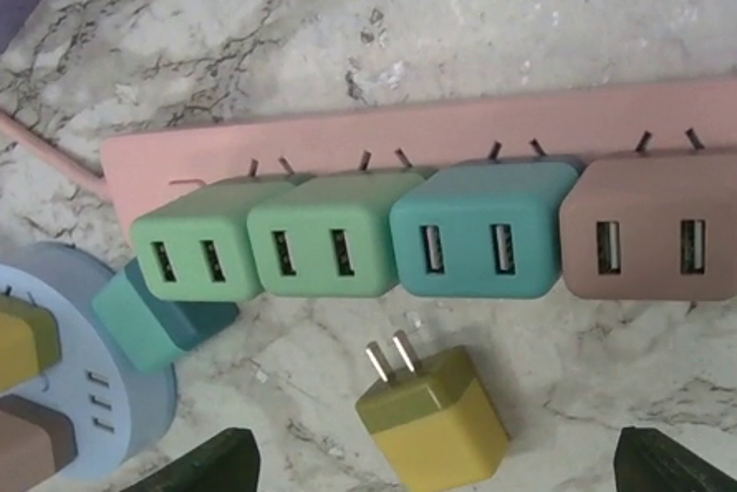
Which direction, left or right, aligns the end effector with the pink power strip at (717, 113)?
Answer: right
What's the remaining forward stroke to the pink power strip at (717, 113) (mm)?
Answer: approx. 81 mm
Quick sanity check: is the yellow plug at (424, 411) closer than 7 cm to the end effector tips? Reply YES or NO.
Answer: NO
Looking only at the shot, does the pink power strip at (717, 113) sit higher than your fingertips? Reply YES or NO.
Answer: YES
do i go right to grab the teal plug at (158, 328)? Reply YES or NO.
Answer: NO
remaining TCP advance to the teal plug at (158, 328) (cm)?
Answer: approx. 10.9 cm
